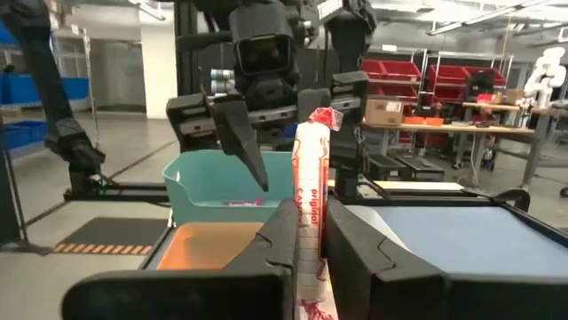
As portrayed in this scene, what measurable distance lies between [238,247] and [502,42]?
562.2 centimetres

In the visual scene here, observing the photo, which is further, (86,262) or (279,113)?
(86,262)

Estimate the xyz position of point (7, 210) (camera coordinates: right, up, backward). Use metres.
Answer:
(-1.746, -0.306, -1.789)

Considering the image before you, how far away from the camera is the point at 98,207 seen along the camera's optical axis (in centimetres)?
242.5

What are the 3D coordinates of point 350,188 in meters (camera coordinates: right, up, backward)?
(0.148, -0.063, -0.662)

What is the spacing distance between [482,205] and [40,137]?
170.56 inches

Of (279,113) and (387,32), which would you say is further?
(387,32)

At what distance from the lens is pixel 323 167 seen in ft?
0.345

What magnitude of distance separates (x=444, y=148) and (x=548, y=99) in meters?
1.514

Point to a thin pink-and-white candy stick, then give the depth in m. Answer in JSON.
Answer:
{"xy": [311, 192], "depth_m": 0.102}

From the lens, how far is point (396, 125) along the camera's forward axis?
280.7 cm

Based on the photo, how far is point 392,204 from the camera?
661mm

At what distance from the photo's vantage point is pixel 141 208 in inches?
96.17

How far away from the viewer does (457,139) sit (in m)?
3.984

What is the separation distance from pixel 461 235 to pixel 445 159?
4.105 m

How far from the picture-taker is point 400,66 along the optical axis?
406.8cm

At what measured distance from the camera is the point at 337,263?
82 millimetres

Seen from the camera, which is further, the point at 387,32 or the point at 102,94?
the point at 102,94
